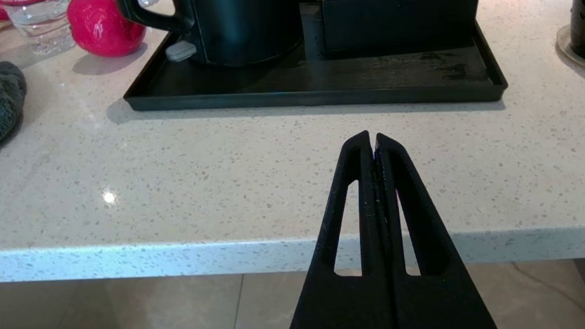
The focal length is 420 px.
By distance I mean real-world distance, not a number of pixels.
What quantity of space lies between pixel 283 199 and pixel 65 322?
4.029 ft

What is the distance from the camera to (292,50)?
0.47m

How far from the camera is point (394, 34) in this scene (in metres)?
0.44

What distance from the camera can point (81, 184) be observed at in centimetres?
35.8

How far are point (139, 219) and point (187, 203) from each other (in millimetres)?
36

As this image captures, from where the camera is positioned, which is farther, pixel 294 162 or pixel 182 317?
pixel 182 317

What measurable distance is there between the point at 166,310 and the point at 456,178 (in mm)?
1130

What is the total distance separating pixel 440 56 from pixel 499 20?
121mm

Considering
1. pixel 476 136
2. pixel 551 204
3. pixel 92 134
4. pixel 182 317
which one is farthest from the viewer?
pixel 182 317

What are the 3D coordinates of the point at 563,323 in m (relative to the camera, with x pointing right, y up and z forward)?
(0.709, -0.417, 0.988)

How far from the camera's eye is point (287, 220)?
29.9 cm

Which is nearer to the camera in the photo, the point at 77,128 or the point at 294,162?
the point at 294,162

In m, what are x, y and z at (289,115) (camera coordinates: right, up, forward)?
(-0.001, 0.045, 0.387)

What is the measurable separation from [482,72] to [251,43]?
0.24 meters

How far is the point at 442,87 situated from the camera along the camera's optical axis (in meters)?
0.36

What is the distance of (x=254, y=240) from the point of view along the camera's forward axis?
0.29 metres

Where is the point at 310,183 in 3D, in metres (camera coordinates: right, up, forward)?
(0.015, -0.015, 0.322)

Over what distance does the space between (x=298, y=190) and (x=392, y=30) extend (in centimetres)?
23.0

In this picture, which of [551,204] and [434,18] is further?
[434,18]

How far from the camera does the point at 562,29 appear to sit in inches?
17.19

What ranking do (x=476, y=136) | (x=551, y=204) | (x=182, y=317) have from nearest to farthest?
(x=551, y=204) < (x=476, y=136) < (x=182, y=317)

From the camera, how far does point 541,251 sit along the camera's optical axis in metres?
0.27

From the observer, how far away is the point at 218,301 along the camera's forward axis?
1.22 m
